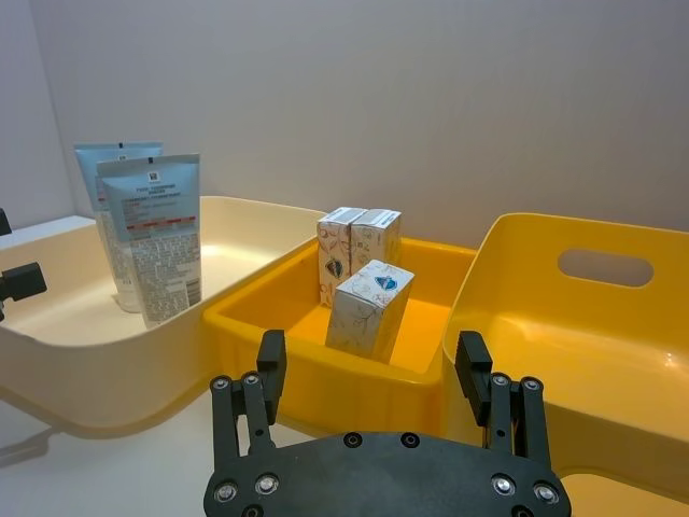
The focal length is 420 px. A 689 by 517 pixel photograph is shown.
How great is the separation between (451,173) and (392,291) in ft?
0.731

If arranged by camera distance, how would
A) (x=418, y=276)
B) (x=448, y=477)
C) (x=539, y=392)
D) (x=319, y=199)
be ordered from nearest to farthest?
(x=448, y=477), (x=539, y=392), (x=418, y=276), (x=319, y=199)

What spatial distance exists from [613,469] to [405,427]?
0.127 meters

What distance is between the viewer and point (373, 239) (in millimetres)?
412

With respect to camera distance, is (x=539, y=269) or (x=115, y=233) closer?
(x=115, y=233)

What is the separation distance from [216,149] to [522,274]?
0.431 m

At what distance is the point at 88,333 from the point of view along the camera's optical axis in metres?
0.418

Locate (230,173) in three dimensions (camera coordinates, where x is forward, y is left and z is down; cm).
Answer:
(59.6, 16.3, -11.9)

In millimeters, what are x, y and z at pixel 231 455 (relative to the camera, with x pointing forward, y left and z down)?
(126, 34, 59)

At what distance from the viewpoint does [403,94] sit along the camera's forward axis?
454mm

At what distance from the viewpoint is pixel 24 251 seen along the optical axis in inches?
16.64

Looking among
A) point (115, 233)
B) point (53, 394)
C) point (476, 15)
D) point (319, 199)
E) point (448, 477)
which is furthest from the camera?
point (319, 199)

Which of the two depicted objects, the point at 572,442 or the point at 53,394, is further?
the point at 53,394

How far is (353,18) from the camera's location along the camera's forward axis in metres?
0.451

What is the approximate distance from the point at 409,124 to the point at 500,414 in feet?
1.242

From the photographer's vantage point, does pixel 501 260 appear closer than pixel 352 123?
Yes

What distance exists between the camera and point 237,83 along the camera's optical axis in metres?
0.542

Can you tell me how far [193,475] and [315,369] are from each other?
10.5 cm

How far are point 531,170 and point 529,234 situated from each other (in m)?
0.064

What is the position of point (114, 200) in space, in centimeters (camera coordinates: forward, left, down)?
(32.4, 17.8, -4.4)

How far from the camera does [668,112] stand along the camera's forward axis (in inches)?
14.10

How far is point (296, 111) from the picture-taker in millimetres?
518

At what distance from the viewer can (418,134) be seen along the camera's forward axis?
46.1 cm
